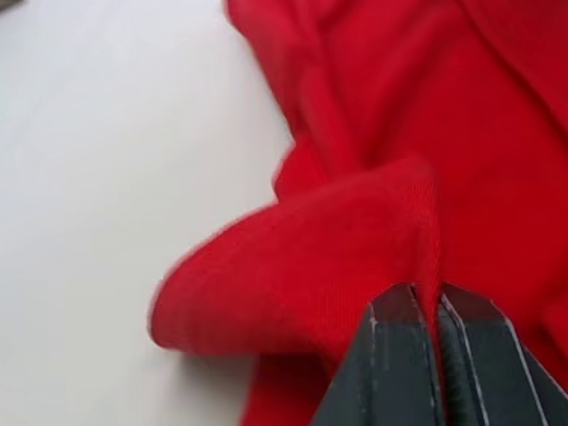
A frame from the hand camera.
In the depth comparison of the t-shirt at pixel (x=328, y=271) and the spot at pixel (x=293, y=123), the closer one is the t-shirt at pixel (x=328, y=271).
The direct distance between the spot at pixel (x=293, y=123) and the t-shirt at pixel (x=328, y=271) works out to 0.122 metres.
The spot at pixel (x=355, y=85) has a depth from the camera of 0.208 metres.
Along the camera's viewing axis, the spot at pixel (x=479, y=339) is 0.069 metres out.
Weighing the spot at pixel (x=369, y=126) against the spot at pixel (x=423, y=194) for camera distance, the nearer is the spot at pixel (x=423, y=194).
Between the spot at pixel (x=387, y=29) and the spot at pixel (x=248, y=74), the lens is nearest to the spot at pixel (x=387, y=29).
